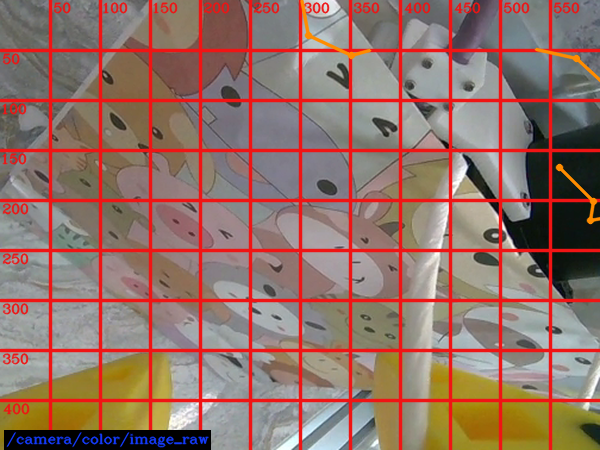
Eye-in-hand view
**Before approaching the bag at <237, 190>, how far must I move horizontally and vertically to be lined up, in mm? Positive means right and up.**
[-12, +6]

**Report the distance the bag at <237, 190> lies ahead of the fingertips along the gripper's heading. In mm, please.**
77

